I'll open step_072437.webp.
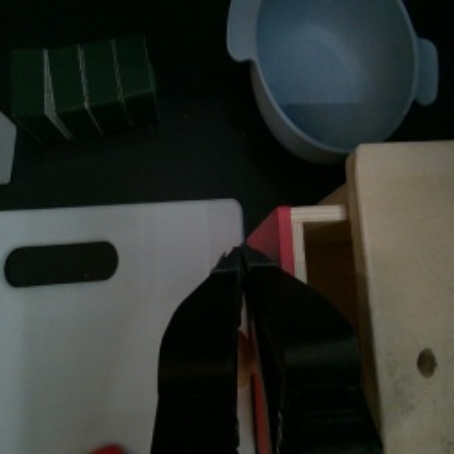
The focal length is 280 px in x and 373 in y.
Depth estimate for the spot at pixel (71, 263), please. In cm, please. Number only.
19.7

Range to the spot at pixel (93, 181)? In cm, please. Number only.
20.7

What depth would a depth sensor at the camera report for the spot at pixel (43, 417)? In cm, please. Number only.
18.3

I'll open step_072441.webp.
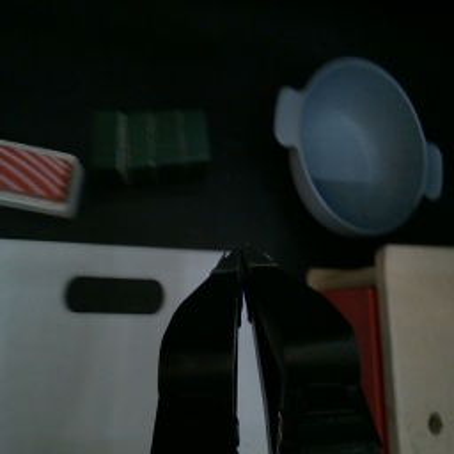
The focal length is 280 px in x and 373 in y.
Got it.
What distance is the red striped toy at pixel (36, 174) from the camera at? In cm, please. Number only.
26.9

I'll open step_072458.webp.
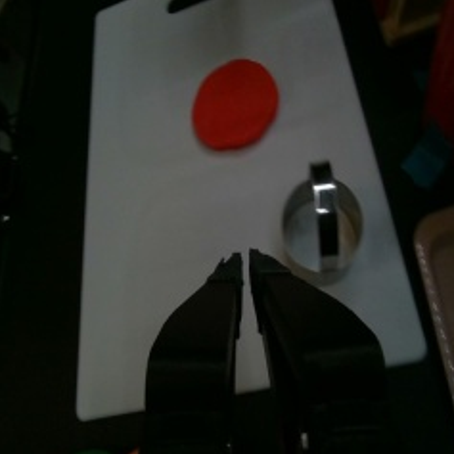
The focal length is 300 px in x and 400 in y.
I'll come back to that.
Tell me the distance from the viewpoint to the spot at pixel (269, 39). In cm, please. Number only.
32.3

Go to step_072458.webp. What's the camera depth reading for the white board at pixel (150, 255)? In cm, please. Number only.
28.5

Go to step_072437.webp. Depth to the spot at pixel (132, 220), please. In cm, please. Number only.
20.6

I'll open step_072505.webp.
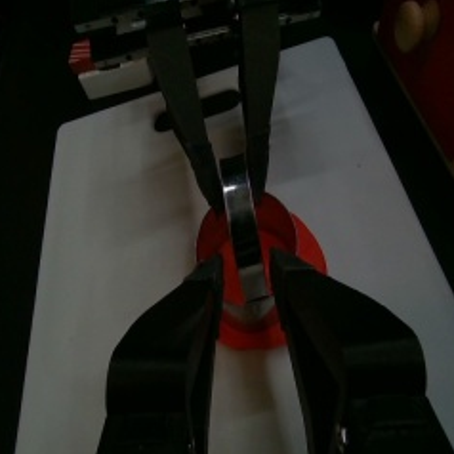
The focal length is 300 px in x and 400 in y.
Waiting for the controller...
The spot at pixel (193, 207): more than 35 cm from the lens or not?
no

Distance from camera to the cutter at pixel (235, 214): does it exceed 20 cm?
no

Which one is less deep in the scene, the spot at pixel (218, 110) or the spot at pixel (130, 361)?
spot at pixel (130, 361)

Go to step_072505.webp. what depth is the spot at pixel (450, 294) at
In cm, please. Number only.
17.7

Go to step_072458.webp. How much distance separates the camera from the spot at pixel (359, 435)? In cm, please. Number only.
6.5

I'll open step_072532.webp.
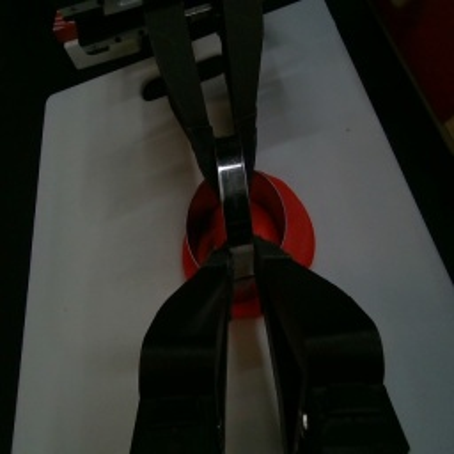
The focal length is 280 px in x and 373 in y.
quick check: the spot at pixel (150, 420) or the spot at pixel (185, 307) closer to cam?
spot at pixel (150, 420)

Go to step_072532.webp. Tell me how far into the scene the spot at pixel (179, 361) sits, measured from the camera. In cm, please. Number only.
7.0

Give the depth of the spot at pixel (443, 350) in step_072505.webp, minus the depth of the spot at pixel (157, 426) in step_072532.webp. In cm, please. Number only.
9.8

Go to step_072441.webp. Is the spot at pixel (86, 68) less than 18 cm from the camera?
no

